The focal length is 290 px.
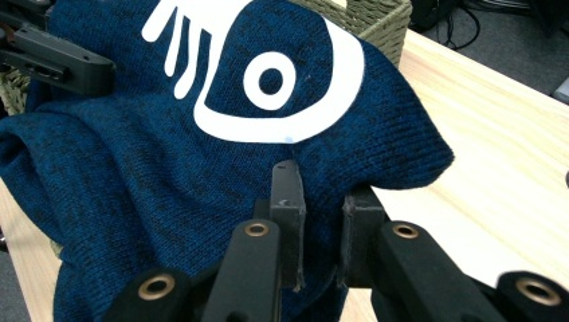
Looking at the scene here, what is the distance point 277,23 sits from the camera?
0.10 metres

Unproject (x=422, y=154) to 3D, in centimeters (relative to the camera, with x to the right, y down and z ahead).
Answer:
(3.6, -0.2, 7.6)

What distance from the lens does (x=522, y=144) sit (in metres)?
0.33

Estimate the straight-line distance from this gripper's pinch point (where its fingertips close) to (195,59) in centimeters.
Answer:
6.9

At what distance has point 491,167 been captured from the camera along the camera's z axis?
0.32 m

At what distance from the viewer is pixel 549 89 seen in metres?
1.17

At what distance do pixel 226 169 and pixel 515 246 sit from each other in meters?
0.31

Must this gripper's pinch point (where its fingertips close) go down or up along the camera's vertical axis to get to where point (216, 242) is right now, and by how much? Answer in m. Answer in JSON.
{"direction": "down", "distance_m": 0.017}

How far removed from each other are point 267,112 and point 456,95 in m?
0.36

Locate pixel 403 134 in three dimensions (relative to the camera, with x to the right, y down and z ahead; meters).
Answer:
(0.031, -0.007, 0.075)

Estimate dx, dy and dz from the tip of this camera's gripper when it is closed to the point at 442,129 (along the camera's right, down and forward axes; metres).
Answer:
(0.181, -0.044, 0.237)

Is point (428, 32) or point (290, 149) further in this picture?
point (428, 32)

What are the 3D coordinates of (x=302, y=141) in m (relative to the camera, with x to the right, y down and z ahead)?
(0.005, -0.006, 0.084)

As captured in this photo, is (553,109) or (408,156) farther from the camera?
(553,109)

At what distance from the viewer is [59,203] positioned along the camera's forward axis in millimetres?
102

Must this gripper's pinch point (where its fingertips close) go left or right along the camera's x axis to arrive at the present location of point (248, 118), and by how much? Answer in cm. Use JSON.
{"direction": "left", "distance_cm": 2.0}

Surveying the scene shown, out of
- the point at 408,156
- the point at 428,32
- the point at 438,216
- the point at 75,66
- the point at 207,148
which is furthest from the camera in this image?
the point at 428,32

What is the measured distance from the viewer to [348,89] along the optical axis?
0.08 metres

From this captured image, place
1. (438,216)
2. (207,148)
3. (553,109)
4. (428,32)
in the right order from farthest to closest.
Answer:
(428,32) → (553,109) → (438,216) → (207,148)

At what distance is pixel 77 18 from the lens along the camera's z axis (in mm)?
151

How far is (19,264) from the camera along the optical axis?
1.106 ft

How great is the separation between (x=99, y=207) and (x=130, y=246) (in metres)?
0.02

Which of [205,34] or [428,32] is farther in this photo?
[428,32]

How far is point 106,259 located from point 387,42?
1.036 ft

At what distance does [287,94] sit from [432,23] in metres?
1.59

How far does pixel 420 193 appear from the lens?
1.030 feet
